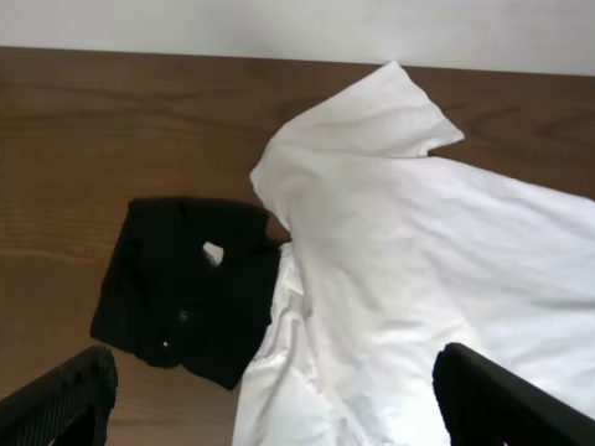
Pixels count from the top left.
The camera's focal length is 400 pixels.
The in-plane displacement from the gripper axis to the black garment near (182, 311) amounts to 11 centimeters to the left and 22 centimeters down.
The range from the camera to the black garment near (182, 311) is 46 centimeters.
